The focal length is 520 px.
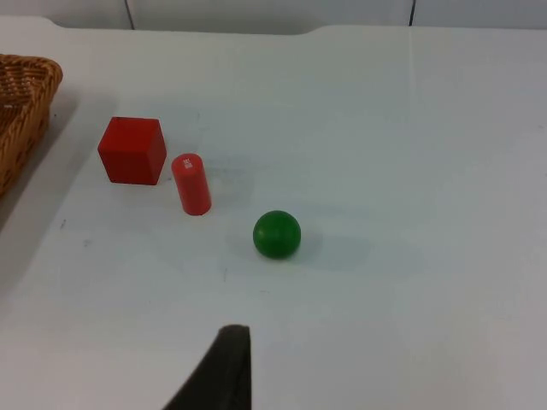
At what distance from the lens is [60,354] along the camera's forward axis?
415 mm

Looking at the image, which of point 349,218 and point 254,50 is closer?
point 349,218

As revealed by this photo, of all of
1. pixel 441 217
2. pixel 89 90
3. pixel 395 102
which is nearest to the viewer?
pixel 441 217

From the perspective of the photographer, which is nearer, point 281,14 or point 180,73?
point 180,73

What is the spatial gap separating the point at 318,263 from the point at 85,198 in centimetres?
24.5

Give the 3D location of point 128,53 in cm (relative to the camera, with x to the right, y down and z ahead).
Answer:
(-19.0, -21.9, 69.2)

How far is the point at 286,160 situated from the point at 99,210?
0.195 metres

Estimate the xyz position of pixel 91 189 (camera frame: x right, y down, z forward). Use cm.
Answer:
(-18.4, -3.1, 53.3)

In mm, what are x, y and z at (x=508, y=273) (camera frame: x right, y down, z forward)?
(198, 46, 442)

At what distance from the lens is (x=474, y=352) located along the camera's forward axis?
0.397 m

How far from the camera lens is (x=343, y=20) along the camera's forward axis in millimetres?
723

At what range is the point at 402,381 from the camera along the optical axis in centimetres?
38.5

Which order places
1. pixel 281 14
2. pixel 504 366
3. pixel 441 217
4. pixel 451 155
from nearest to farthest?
1. pixel 504 366
2. pixel 441 217
3. pixel 451 155
4. pixel 281 14

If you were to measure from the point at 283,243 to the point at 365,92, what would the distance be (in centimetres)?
25.9

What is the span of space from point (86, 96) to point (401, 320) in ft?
1.491

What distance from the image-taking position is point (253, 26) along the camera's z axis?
0.742 meters

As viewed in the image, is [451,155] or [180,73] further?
[180,73]

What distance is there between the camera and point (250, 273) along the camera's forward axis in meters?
0.454

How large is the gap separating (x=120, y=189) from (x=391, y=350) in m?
0.307

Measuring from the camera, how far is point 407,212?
49.1cm

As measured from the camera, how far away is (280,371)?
15.56 inches

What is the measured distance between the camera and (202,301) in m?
0.438

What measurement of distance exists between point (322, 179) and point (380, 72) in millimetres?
197
